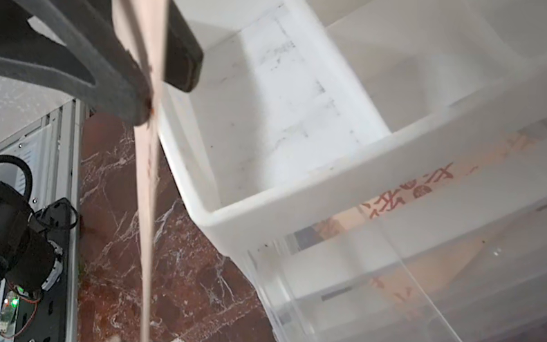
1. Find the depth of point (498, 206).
29.3 centimeters
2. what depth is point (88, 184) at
63.5 centimeters
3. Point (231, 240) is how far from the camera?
24.7 centimeters
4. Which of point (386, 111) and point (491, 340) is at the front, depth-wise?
point (386, 111)
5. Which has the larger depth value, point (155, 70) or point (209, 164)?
point (209, 164)
